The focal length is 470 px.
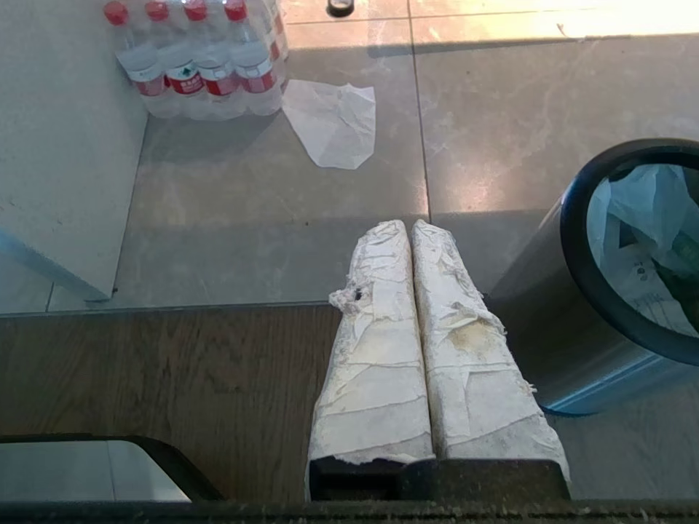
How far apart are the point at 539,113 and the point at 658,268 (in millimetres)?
438

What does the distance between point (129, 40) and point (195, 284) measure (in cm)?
40.0

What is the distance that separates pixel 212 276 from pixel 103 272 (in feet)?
0.530

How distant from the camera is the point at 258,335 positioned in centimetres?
72.1

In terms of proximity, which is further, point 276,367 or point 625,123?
point 625,123

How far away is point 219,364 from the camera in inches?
27.86

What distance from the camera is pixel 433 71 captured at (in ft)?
2.993

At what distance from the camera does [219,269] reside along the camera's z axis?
0.768m

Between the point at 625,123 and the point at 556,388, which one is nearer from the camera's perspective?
the point at 556,388

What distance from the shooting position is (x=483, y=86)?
889 millimetres

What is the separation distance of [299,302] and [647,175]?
1.607 ft

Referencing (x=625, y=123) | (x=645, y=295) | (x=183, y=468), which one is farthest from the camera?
(x=625, y=123)

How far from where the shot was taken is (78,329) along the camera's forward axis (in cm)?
74.4

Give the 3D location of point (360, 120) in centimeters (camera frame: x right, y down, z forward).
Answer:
(2.0, -26.0, 87.3)

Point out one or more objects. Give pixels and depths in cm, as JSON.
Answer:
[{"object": "steel bin", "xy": [585, 343], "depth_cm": 43.1}, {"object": "trash bag", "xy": [657, 255], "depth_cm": 51.1}]

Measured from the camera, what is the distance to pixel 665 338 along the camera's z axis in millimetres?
358

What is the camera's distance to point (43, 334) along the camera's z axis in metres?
0.745

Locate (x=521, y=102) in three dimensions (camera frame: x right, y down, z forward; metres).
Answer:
(0.320, -0.295, 0.868)
